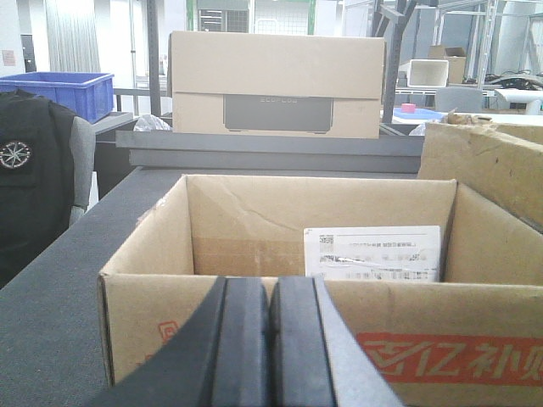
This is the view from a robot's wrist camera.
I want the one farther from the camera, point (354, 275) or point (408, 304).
Point (354, 275)
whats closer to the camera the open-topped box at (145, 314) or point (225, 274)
The open-topped box at (145, 314)
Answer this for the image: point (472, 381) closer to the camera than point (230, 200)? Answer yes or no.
Yes
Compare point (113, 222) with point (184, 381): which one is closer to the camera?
Point (184, 381)
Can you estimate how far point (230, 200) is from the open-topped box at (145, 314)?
14.7 cm
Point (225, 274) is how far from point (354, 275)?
9.9 cm
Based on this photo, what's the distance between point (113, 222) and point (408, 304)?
55.5 cm
